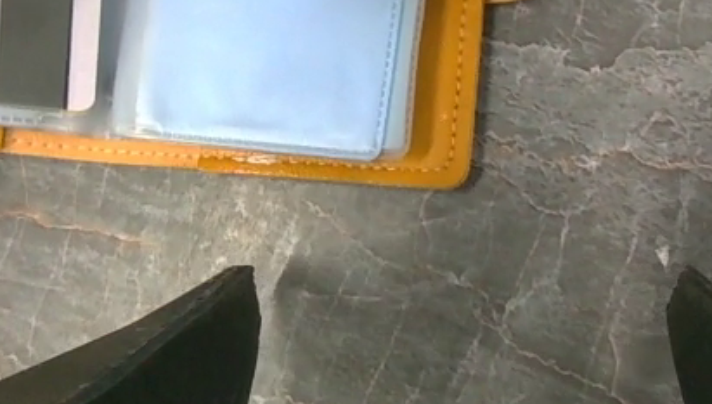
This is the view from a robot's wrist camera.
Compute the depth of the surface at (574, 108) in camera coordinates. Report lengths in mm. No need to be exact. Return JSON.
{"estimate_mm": 157}
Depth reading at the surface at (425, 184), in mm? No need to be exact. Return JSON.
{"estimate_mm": 160}
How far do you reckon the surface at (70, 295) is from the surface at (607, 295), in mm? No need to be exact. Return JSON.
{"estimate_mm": 118}
